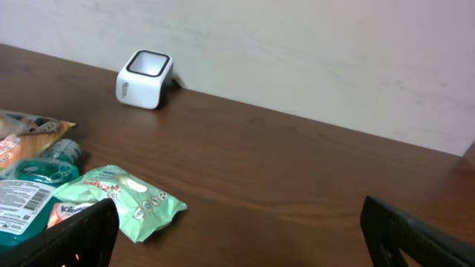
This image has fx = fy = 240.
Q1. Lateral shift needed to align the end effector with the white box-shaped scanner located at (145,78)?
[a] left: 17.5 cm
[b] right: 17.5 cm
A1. a

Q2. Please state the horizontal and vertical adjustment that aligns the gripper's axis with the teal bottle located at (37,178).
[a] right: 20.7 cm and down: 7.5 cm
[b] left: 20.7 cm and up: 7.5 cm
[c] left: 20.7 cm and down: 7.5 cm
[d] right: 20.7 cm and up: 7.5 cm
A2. c

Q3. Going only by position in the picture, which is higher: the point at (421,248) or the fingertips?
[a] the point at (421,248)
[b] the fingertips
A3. b

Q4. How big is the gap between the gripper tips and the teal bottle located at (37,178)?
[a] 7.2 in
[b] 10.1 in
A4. b

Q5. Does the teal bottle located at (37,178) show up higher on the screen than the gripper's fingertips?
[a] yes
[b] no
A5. a

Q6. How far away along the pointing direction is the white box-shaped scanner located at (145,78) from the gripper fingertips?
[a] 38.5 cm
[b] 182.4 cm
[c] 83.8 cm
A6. a

